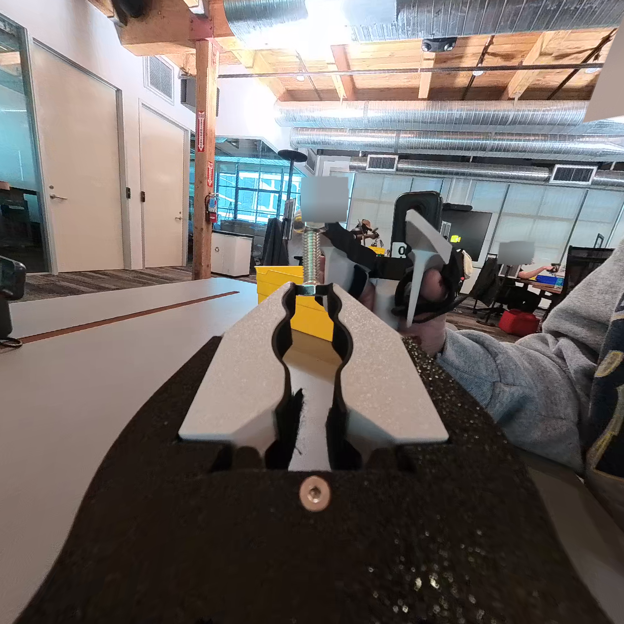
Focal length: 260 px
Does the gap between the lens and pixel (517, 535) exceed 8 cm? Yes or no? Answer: no
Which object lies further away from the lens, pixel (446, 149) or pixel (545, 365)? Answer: pixel (446, 149)
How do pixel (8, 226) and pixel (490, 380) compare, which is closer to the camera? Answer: pixel (490, 380)
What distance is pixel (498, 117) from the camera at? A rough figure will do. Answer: approx. 375 cm
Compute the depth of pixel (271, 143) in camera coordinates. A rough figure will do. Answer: approx. 467 cm
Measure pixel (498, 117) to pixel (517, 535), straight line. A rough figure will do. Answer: approx. 535 cm
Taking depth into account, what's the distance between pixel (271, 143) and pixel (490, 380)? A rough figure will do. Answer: approx. 544 cm
